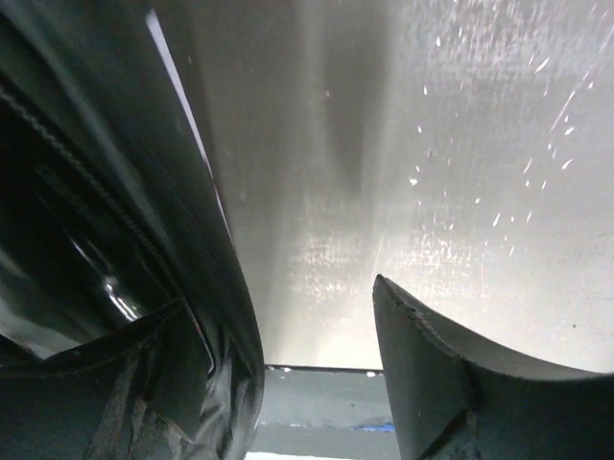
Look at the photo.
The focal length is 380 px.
- In this picture, the black toothed zipper is left of the gripper or right?
- left
- What's the camera's distance to the black toothed zipper? (Unit: cm)
- about 13.3 centimeters
